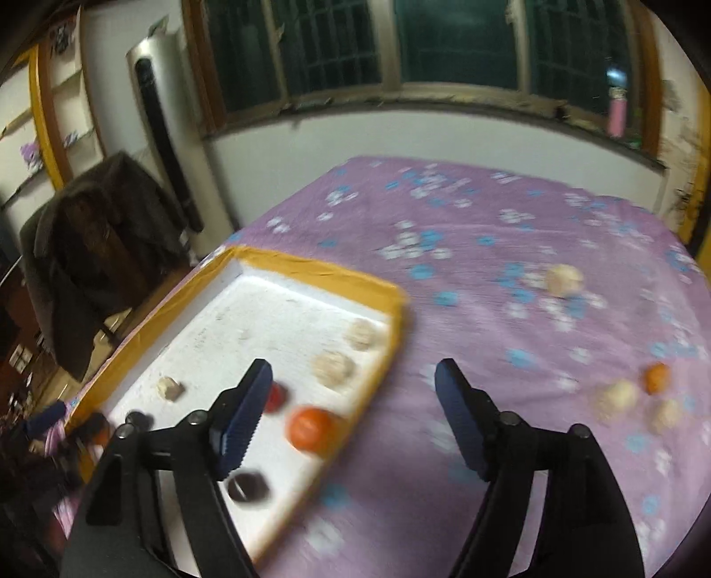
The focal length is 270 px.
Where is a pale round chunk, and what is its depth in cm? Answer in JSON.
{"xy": [332, 368], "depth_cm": 19.7}
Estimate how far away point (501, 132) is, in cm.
85.3
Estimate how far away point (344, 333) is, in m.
0.23
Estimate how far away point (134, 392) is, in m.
0.20
